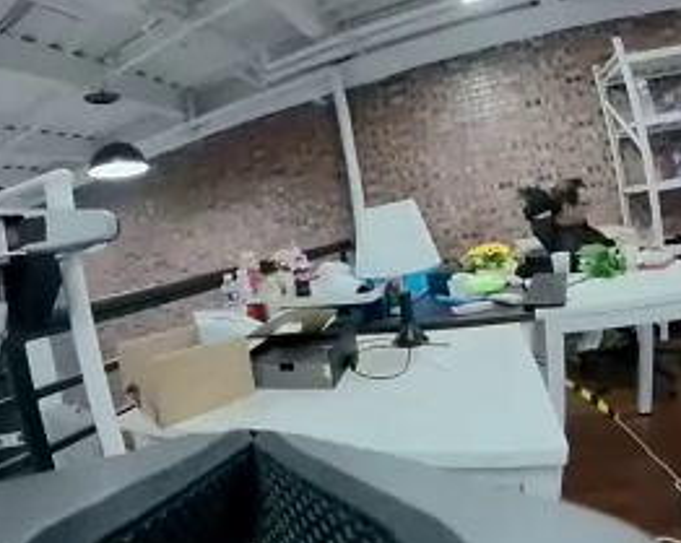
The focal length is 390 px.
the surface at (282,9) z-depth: 246 cm.
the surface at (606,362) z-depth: 228 cm.
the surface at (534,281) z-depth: 143 cm.
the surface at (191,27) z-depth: 221 cm.
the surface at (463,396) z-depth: 71 cm.
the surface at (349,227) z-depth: 374 cm.
